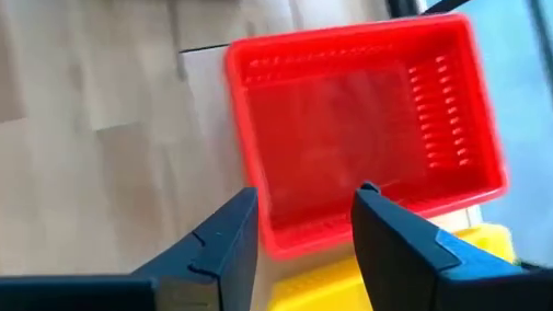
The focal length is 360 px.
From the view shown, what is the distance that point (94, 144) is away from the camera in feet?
0.89

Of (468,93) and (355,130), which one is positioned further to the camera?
(355,130)

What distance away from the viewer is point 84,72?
270 millimetres

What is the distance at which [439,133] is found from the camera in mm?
274

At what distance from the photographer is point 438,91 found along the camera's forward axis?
0.27m

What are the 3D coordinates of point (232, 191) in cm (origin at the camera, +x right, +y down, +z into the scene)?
(-3.6, 2.9, 29.6)

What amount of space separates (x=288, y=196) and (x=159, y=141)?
111 millimetres

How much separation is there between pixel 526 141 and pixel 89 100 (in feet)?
4.82

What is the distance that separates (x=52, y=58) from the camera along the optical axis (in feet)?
0.87

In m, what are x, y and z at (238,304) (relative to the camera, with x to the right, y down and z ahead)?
(-0.008, 0.031, 0.074)

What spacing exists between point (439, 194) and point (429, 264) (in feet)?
0.65

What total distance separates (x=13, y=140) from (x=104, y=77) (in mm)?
79

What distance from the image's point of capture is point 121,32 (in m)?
0.28

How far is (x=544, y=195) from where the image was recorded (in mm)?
1304

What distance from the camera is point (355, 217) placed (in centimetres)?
10.2

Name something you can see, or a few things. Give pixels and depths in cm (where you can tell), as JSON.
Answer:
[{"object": "red basket", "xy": [366, 128], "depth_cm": 29.2}, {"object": "yellow basket", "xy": [355, 291]}]

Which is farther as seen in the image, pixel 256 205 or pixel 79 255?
pixel 79 255
